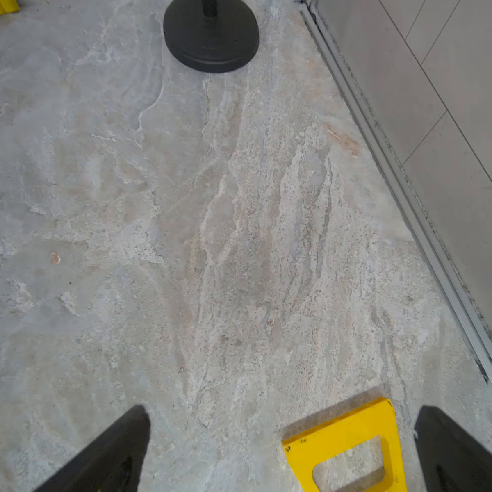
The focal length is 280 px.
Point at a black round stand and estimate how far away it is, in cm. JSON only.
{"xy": [211, 36], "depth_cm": 33.6}
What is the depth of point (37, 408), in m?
0.215
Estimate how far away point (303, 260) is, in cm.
28.0
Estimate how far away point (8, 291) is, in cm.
23.8
